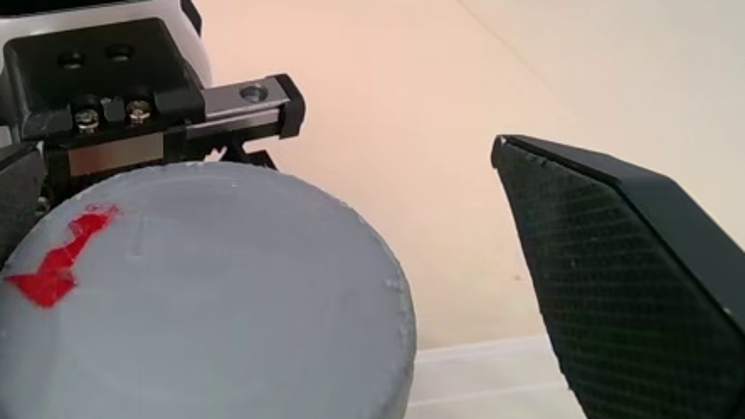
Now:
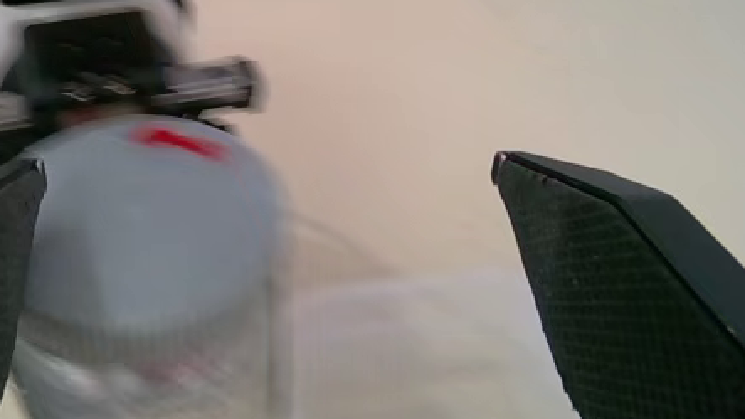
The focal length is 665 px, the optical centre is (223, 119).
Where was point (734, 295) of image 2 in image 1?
on the gripper
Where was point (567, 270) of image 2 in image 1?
on the gripper
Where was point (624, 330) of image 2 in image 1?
on the gripper
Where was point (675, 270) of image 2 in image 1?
on the gripper
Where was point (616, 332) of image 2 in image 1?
on the gripper
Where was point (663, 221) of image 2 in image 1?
on the gripper
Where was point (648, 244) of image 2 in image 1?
on the gripper
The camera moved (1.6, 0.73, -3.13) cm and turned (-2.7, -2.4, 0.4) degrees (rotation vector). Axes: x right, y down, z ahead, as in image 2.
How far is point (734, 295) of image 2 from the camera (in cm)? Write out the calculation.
Same point in image 1: it moves with the camera, so can't triangulate
Depth ≈ 6.2 cm
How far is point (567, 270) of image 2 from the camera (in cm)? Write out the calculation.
Same point in image 1: it moves with the camera, so can't triangulate
Depth ≈ 8.3 cm
